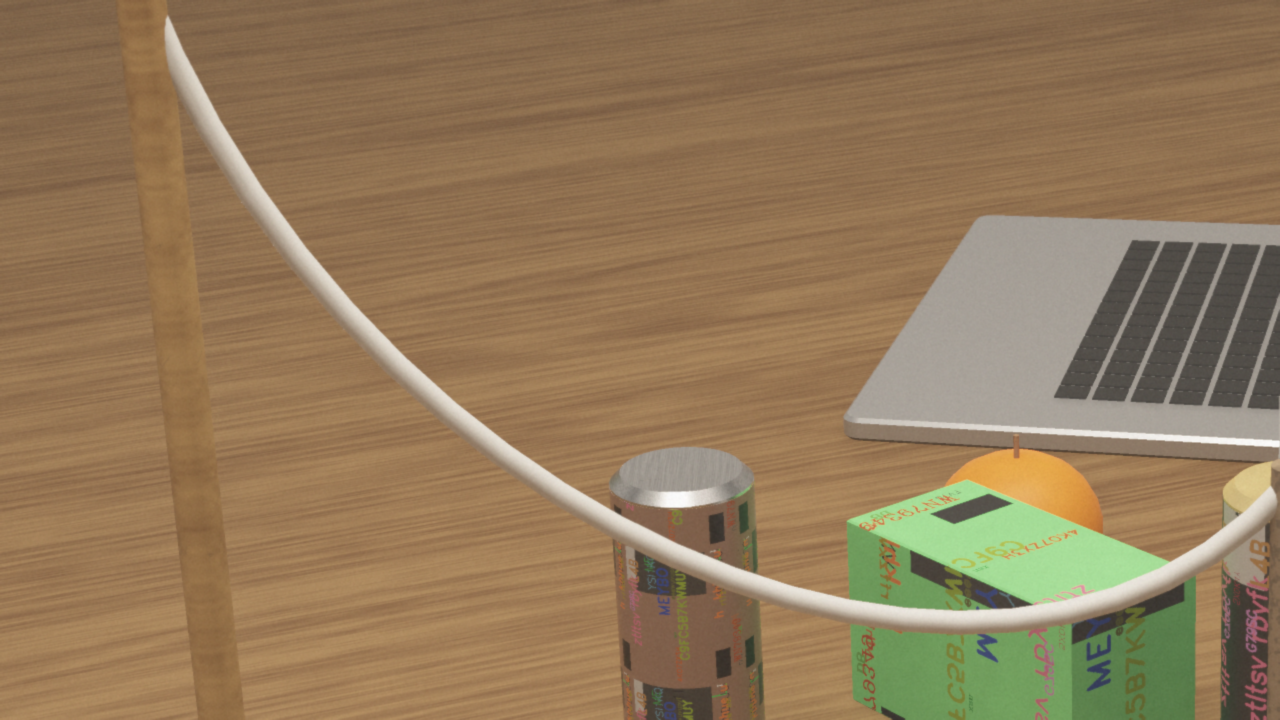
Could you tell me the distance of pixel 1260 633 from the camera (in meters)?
1.04

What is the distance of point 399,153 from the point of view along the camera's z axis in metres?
2.04

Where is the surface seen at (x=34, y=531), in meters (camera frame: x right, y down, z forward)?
(-0.289, 0.082, 1.423)

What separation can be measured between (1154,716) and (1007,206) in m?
0.76

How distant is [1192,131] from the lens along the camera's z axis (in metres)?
1.98

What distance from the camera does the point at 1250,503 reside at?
103.0cm

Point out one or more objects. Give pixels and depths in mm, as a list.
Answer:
- box (1012, 568): 1122 mm

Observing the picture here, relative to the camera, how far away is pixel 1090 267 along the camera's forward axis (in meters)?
1.68

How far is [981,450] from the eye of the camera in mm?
1455

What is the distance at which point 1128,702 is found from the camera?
110.5cm

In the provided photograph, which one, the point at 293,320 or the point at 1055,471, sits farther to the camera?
the point at 293,320

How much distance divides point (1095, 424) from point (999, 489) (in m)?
0.22

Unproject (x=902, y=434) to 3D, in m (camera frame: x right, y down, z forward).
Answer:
(0.129, 0.037, 1.466)

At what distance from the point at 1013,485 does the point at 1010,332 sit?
34.6cm

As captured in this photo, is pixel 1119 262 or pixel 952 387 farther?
pixel 1119 262

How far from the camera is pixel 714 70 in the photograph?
7.259 ft

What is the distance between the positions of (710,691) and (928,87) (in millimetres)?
1104

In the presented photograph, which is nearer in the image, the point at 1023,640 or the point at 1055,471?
the point at 1023,640
